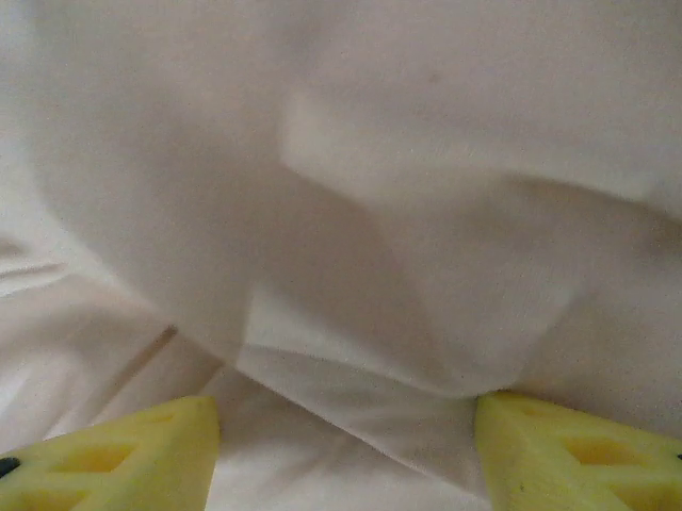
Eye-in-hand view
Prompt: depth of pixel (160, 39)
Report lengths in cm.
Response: 7.7 cm

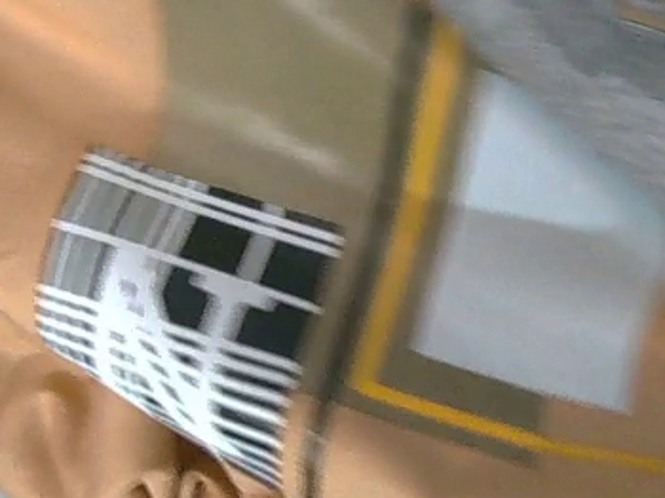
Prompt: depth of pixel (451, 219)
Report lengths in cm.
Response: 14.3 cm

